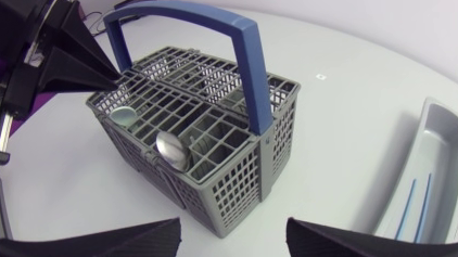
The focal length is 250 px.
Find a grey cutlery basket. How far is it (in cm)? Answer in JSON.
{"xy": [206, 112], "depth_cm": 21.9}
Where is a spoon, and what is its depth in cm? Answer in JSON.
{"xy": [173, 150], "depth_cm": 18.6}
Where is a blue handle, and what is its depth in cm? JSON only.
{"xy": [218, 20], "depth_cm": 14.2}
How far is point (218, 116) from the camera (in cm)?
21.8
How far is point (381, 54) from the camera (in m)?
0.491
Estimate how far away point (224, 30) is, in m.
0.146
